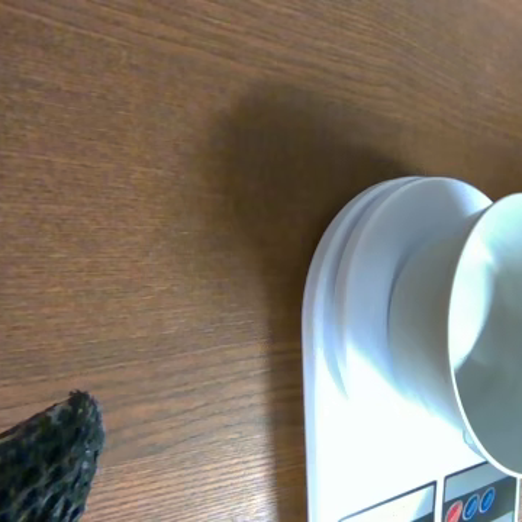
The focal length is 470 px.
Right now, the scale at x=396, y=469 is 6.2 in from the gripper tips.
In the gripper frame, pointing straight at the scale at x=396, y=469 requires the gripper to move down.
